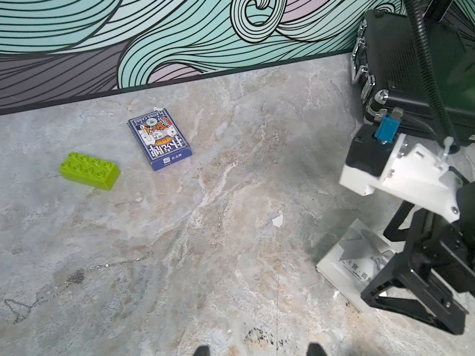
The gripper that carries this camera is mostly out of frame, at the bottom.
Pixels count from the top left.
Check whether the dark stain at pixel 261,336 sits less than 40 cm away from the jaw tips.
Yes.
How far is the green toy brick at pixel 89,170 in front of your fingers, counting only the direction they point, in cm?
Something like 25.5 cm.
